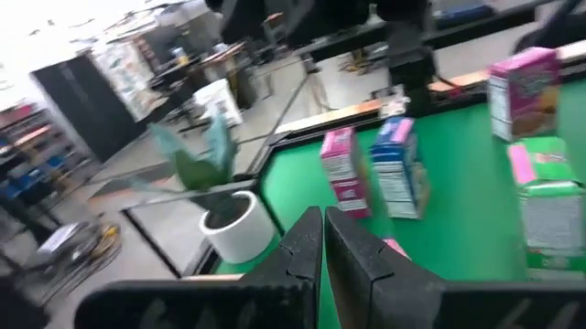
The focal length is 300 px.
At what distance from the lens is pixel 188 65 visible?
4.20 m

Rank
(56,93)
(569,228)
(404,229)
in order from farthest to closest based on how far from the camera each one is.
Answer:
(56,93) > (404,229) > (569,228)

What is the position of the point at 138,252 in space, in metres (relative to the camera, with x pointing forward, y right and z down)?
(2.275, -1.211, 0.661)

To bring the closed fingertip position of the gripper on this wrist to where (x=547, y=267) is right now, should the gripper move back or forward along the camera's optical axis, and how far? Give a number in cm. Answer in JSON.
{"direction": "forward", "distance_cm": 14.8}

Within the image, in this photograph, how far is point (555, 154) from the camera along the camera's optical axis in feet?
0.78

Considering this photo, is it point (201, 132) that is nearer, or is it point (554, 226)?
point (554, 226)

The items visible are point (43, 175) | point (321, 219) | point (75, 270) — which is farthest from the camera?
point (43, 175)

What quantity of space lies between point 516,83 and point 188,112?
15.338 ft

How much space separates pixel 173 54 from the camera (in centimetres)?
419.9

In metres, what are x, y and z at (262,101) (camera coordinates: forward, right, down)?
(4.611, -0.516, -1.017)

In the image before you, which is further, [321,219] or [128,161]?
[128,161]

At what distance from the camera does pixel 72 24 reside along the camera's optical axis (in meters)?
4.42

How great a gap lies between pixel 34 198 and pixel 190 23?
3141 millimetres

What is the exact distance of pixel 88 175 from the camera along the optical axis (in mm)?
4403

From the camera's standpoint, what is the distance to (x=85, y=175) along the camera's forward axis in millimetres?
4344

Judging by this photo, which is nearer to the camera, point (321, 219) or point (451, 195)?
point (321, 219)

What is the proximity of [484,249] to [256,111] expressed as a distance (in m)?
4.11

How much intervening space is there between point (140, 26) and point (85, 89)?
132.5cm

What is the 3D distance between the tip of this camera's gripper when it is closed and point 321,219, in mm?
18

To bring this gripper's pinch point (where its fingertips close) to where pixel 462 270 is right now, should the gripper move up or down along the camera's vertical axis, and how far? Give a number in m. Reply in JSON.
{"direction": "down", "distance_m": 0.093}

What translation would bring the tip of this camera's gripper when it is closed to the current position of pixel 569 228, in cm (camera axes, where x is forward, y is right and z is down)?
(11.7, 20.2, 2.8)

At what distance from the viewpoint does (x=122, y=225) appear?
279.5cm

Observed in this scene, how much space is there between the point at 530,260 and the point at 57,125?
17.931ft

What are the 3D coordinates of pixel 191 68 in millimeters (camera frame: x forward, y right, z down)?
(4245, -1491, -1415)

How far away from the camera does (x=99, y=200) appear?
3639 mm

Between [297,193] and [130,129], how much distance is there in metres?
5.30

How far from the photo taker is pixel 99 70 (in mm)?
4657
